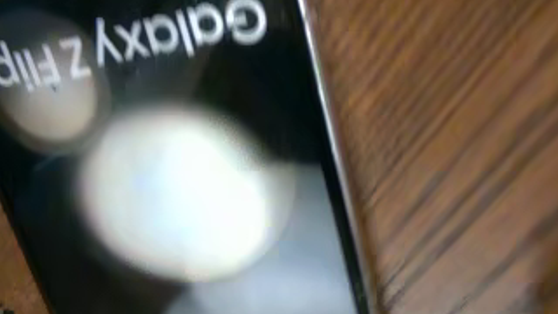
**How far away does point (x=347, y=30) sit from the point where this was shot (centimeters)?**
9.1 cm.

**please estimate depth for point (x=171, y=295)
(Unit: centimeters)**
11.2 cm.

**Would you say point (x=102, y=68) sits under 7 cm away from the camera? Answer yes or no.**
No.

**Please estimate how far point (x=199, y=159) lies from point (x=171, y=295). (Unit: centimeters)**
3.1 cm.

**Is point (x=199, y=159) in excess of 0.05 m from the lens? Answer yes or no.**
Yes.

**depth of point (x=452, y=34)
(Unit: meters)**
0.087 m.

